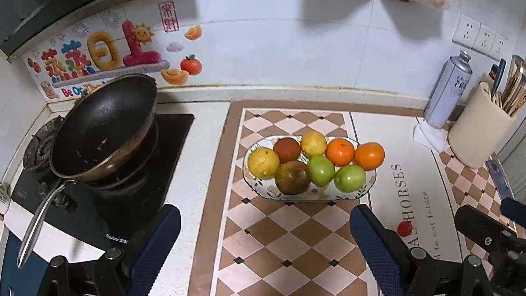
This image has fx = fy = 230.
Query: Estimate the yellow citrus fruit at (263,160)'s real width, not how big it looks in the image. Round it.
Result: 6 cm
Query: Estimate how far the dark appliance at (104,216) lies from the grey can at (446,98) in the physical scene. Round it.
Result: 92 cm
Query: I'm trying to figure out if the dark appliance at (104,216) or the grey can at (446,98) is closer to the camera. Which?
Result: the dark appliance
